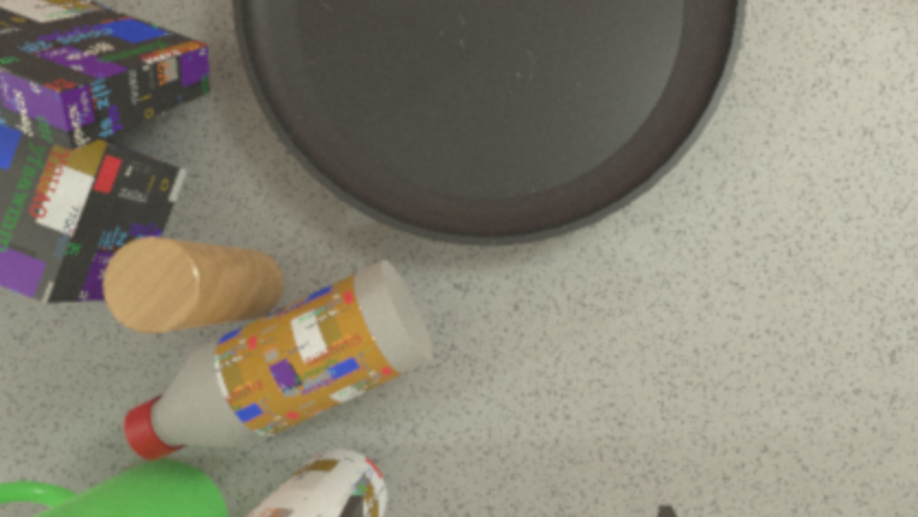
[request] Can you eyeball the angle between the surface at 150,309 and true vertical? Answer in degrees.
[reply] Around 90°
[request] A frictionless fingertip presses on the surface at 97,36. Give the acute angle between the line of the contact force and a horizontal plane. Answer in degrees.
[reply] Around 37°
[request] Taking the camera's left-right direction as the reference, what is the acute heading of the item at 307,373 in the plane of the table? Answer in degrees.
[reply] Around 25°
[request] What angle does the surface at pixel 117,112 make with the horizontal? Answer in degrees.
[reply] Around 90°
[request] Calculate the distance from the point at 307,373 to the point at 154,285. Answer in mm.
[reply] Around 73 mm
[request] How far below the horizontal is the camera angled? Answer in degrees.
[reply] Around 84°
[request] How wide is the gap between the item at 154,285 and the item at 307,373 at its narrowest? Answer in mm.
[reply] Around 4 mm
